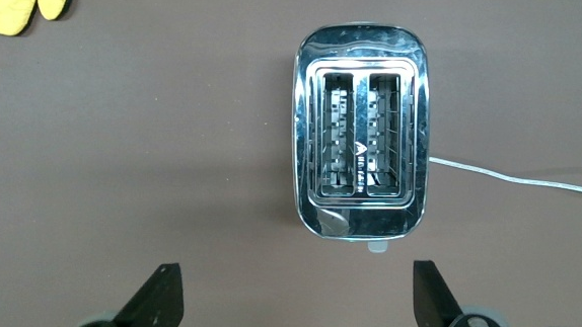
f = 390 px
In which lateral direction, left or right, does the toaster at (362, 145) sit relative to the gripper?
right
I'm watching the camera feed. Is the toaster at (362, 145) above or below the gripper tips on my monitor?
above
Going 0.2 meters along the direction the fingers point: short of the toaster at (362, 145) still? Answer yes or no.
yes
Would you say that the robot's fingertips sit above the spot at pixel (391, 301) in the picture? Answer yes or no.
yes
